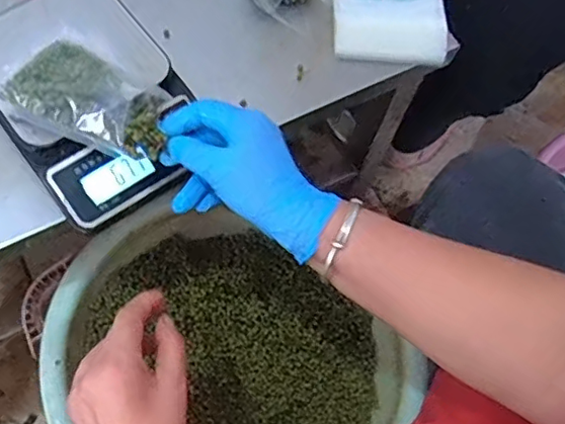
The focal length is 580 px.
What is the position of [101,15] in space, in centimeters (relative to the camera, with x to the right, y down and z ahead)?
(-16.3, -17.5, 53.0)

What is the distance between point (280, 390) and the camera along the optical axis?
0.62 meters

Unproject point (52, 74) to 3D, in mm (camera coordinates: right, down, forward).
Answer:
(-186, -110, 466)

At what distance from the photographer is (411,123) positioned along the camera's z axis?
1.33 meters

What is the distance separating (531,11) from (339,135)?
0.42 metres

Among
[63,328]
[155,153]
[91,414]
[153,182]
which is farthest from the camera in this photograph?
[63,328]

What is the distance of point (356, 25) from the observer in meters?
0.60

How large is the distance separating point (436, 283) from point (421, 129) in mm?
991

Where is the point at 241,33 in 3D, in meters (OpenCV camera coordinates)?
(-0.042, -0.173, 0.587)

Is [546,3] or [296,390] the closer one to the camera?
[296,390]

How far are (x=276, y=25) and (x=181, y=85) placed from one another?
12.3 centimetres

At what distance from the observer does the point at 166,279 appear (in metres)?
0.65

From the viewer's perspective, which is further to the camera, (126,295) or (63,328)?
(126,295)

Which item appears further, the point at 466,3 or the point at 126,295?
the point at 466,3

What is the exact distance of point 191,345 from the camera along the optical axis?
2.011 ft

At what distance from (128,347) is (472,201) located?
1.114 feet

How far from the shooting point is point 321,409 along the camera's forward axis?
2.030ft

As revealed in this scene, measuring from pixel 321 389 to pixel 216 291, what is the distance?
16.2 centimetres

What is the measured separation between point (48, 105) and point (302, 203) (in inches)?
8.57

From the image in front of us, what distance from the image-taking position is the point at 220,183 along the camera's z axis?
0.42 meters

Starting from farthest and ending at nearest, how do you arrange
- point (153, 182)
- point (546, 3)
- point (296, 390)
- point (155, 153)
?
1. point (546, 3)
2. point (296, 390)
3. point (153, 182)
4. point (155, 153)

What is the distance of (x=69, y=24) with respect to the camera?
522mm

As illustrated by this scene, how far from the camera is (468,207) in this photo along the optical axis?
0.55 m
